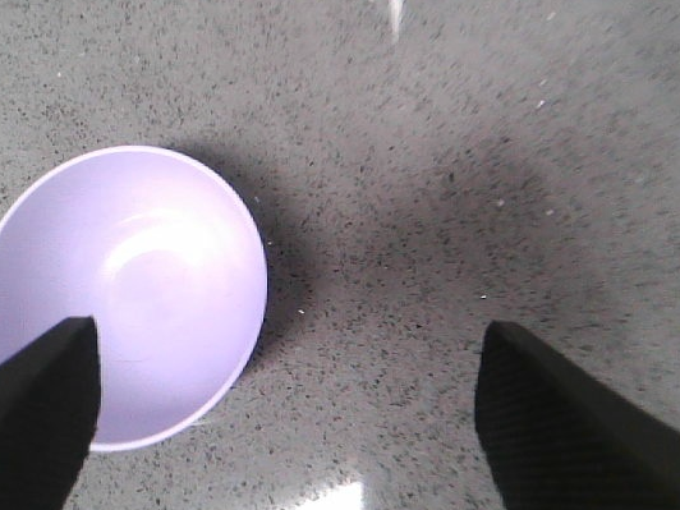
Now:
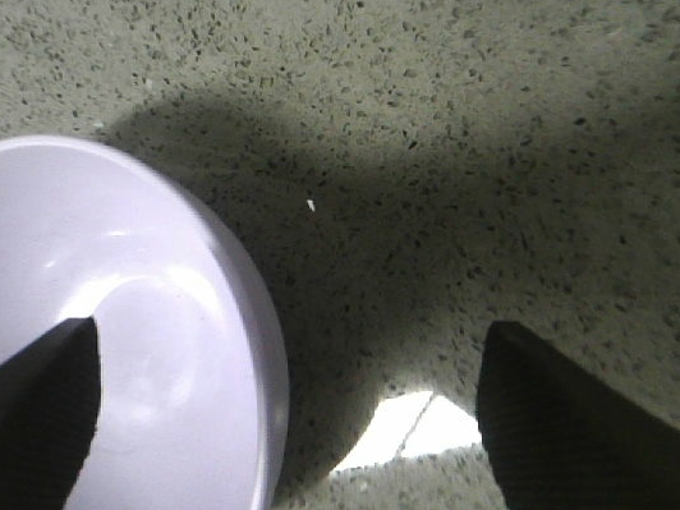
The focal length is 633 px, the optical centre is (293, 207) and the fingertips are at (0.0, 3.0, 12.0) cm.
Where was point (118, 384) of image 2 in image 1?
[137, 315]
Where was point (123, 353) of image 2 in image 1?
[140, 294]
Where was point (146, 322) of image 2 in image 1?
[157, 274]
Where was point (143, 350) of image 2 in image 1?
[156, 290]
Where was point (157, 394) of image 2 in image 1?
[165, 317]
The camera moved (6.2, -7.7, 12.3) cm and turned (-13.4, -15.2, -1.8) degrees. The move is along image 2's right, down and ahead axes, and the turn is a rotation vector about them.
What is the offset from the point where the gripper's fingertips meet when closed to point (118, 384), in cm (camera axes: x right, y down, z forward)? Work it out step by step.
Match in image 1: (137, 315)
Lens distortion: small
Corrected for the turn = (137, 315) rotated by (13.4, 15.2, 1.8) degrees = (309, 162)
Parallax in y = 162 − 384 = -222 px
Pixels from centre = 162 − 207 = -45 px
Depth = (focal length × move down − pixels from centre × move ahead) / parallax = (633 × (-7.7) − (-45) × 12.3) / (-222) = (-4874.1 − (-553.5)) / (-222) = -4320.6 / (-222) = 19.5 cm
Right of the camera = (x − centre x) × depth / focal length = (118 − 293) × 19.5 / 633 = -5.4 cm
Down from the camera = (y − centre y) × depth / focal length = (384 − 207) × 19.5 / 633 = 5.5 cm
Offset = (right, down, depth) − fingertips = (-5.4, 5.5, 19.5) − (0.0, 3.0, 12.0) = (-5.4, 2.5, 7.5) cm
Would closing now pinch that exact spot? no
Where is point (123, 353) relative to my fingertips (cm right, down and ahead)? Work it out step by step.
Match in image 1: (140, 294)
Lens distortion: small
Corrected for the turn = (140, 294) rotated by (13.4, 15.2, 1.8) degrees = (312, 142)
Parallax in y = 142 − 353 = -211 px
Pixels from centre = 142 − 207 = -65 px
Depth = (focal length × move down − pixels from centre × move ahead) / parallax = (633 × (-7.7) − (-65) × 12.3) / (-211) = (-4874.1 − (-799.5)) / (-211) = -4074.6 / (-211) = 19.3 cm
Right of the camera = (x − centre x) × depth / focal length = (123 − 293) × 19.3 / 633 = -5.2 cm
Down from the camera = (y − centre y) × depth / focal length = (353 − 207) × 19.3 / 633 = 4.5 cm
Offset = (right, down, depth) − fingertips = (-5.2, 4.5, 19.3) − (0.0, 3.0, 12.0) = (-5.2, 1.5, 7.3) cm
Would closing now pinch that exact spot? no
